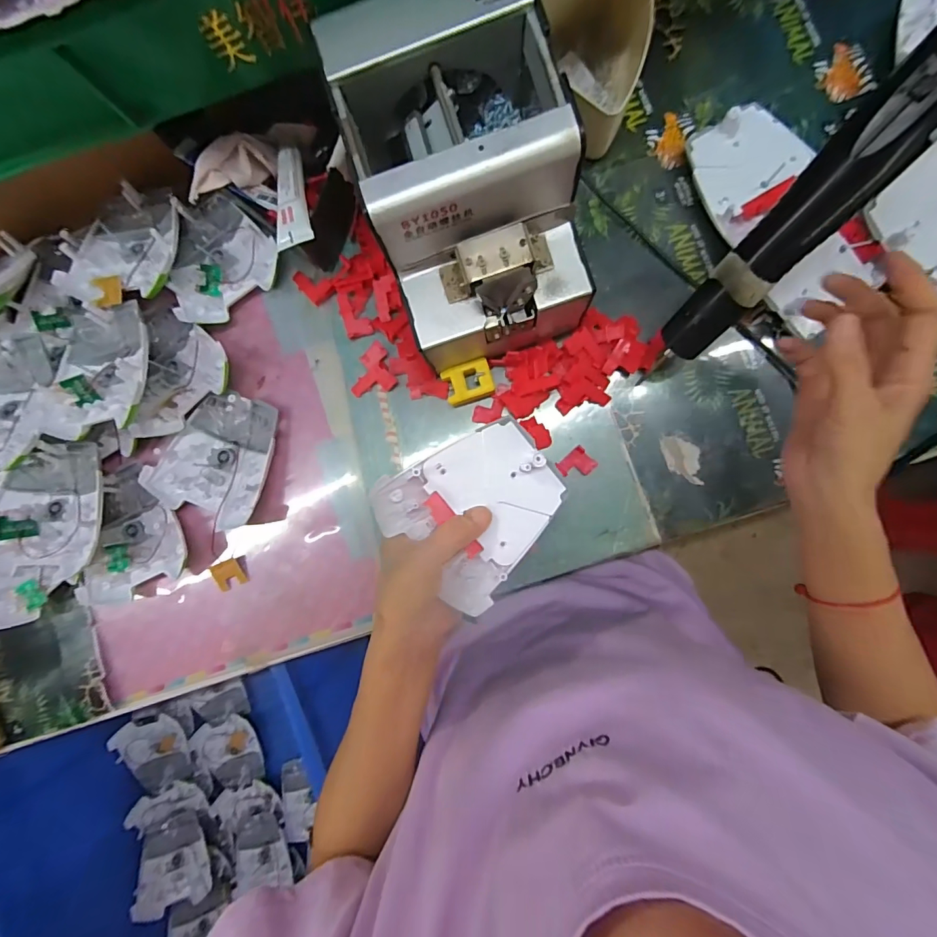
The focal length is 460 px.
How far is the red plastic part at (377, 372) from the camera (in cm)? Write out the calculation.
Edge pixels: (378, 341), (356, 397)
True size ≈ 5.1 cm
Size in pixels = √((378 − 356)² + (397 − 341)²) = 60 px
Depth = focal length × true size ÷ size in pixels = 460 × 5.1 ÷ 60 = 39.1 cm
